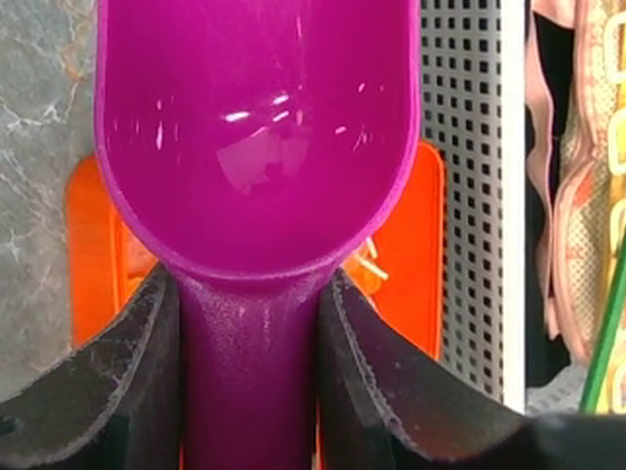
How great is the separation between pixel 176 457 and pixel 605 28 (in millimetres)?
335

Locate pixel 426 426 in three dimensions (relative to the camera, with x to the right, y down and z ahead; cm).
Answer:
(1.1, 1.8, 7.6)

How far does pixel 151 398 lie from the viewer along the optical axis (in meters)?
0.087

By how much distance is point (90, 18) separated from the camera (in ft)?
1.076

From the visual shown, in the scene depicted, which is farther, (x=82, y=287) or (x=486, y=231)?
(x=486, y=231)

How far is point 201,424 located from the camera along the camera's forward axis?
4.93 inches

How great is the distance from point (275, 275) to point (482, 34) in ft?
0.932

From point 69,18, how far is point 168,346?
25.8 cm

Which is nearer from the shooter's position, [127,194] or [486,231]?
[127,194]

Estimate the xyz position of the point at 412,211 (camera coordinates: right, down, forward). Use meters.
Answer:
(0.054, -0.013, 0.424)

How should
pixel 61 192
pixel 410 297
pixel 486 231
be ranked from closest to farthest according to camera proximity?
1. pixel 61 192
2. pixel 486 231
3. pixel 410 297

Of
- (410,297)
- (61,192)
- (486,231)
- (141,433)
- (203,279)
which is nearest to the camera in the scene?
(141,433)

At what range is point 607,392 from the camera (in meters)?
0.431

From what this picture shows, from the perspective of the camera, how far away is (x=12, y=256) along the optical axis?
0.330 meters

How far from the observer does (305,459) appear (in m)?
0.130

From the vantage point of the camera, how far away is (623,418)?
0.120ft

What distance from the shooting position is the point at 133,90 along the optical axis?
0.421 feet

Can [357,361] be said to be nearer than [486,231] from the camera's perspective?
Yes

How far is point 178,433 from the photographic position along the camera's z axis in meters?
0.114

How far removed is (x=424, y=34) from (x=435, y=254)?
0.122 m

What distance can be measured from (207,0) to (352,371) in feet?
0.233

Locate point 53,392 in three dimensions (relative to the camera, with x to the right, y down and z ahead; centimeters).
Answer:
(-2.9, 1.8, 8.5)
